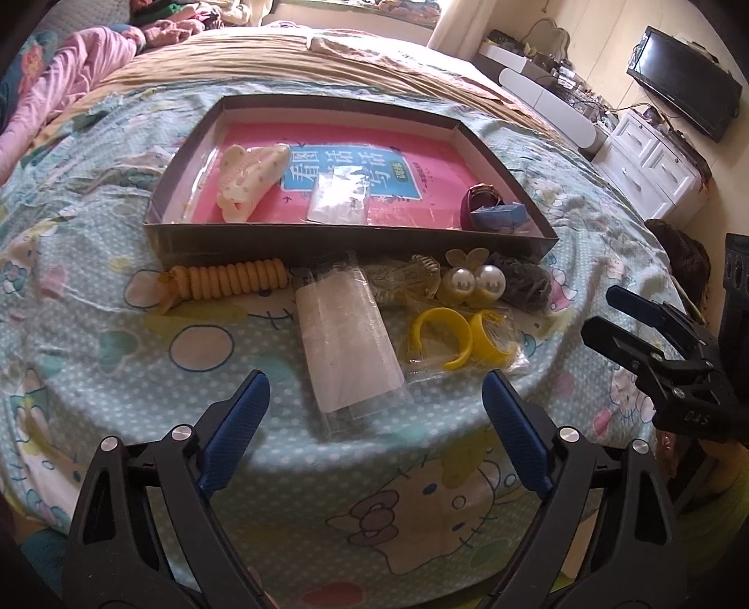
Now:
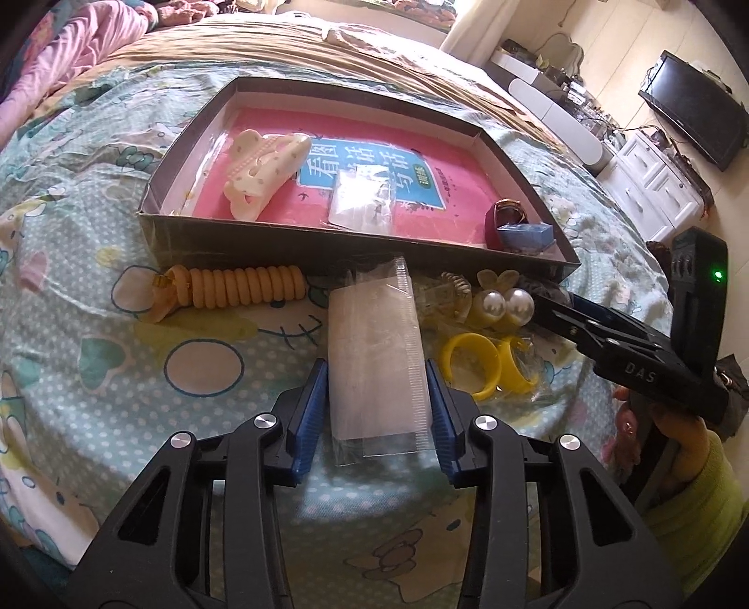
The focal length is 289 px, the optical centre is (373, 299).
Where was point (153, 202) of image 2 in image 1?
[155, 215]
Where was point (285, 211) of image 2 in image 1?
[271, 213]
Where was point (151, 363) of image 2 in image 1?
[159, 347]
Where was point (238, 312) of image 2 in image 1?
[231, 301]
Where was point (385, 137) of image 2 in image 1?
[365, 138]
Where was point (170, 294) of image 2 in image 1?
[172, 288]
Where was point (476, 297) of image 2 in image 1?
[445, 275]
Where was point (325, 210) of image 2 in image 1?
[305, 209]
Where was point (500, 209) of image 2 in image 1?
[475, 194]
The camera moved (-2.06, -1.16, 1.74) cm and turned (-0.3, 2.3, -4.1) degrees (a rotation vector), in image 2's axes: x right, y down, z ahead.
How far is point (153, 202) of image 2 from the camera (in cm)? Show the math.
Same point in image 1: (155, 215)
Lens distortion: too large to triangulate
Estimated depth ≈ 10.8 cm
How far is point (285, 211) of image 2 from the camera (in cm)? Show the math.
Same point in image 1: (271, 213)
Lens distortion: too large to triangulate
Estimated depth ≈ 17.0 cm
